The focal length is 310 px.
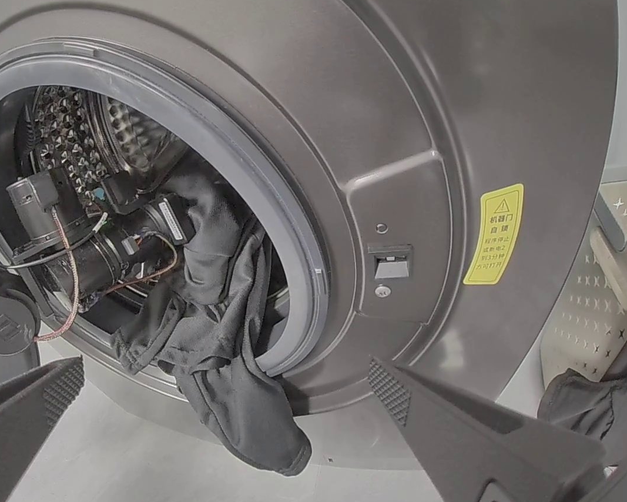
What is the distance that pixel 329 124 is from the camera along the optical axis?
0.116 metres

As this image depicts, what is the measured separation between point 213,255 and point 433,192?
15.3 centimetres

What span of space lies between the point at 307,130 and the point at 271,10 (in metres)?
0.048

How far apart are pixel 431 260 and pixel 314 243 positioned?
0.190 ft

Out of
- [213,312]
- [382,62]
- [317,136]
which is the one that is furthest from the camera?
[213,312]

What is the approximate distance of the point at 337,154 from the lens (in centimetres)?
12.5

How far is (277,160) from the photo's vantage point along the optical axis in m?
0.128

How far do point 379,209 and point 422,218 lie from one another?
0.064ft

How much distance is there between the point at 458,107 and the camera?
0.333 feet

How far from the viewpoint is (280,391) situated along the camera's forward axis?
0.885 ft

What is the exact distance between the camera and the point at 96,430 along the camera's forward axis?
1.735 feet

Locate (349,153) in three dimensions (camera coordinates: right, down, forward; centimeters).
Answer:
(1.6, -3.9, 12.3)

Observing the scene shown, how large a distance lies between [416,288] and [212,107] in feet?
0.447

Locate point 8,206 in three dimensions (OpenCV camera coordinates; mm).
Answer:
(-293, -35, 199)

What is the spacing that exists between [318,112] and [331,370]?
0.197m

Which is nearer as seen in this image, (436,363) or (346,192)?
(346,192)

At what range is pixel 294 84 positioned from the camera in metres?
0.106

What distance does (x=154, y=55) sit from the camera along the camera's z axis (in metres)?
0.097

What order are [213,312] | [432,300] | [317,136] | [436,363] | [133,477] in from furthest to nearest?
[133,477]
[213,312]
[436,363]
[432,300]
[317,136]

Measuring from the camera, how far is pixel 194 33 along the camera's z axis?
9.2cm

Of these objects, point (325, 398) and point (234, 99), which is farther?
point (325, 398)

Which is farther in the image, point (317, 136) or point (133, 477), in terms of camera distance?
point (133, 477)

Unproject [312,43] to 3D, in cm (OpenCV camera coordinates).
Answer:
(0.3, -7.1, 9.3)
